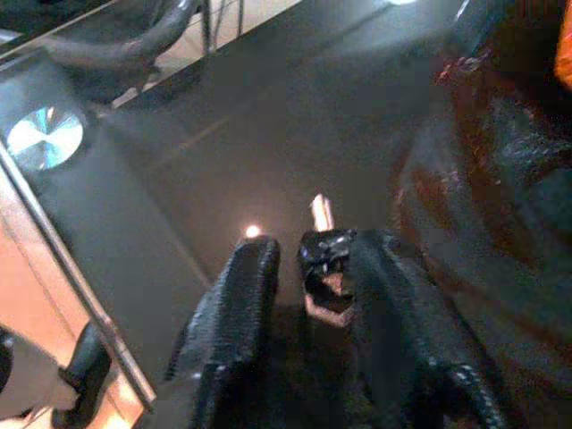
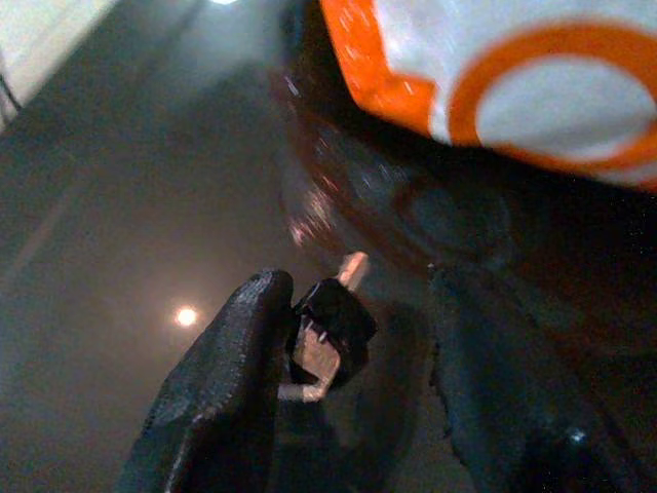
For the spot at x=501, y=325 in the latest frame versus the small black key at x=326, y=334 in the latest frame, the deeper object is the small black key at x=326, y=334 in the latest frame.
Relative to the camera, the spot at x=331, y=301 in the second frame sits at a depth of 103 millimeters.
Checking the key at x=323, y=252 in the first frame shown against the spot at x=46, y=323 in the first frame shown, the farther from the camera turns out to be the spot at x=46, y=323 in the first frame shown.
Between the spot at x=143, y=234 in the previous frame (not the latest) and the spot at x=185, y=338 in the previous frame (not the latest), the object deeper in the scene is the spot at x=143, y=234 in the previous frame (not the latest).
